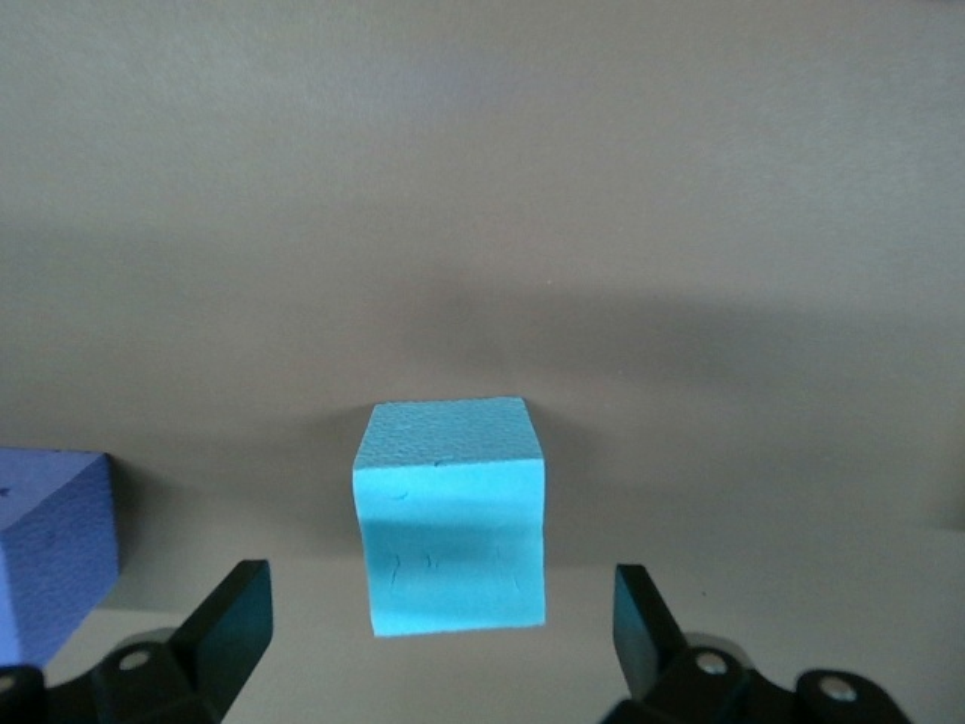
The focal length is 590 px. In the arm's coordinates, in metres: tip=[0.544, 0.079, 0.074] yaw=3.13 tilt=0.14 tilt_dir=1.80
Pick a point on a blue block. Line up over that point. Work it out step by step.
Blue block: pixel (450, 515)
Spot straight below the gripper: (449, 536)
Error right in the picture ≈ 0.000 m
Error up in the picture ≈ 0.007 m
Picture right, in the arm's axes = (cos(yaw), sin(yaw)) = (cos(3.13), sin(3.13)) = (-1.000, 0.012)
Picture up, in the arm's axes = (-sin(yaw), cos(yaw)) = (-0.012, -1.000)
Move = error right × picture right + error up × picture up = 0.000 × (-1.000, 0.012) + 0.007 × (-0.012, -1.000) = (0.000, -0.007) m
Target = tip + move = (0.544, 0.079) + (0.000, -0.007) = (0.544, 0.072) m
Length of the move = √(0.000² + (-0.007)²) = 0.007 m
Lined up to begin with (within 0.02 m)? 0.007 < 0.02, so yes
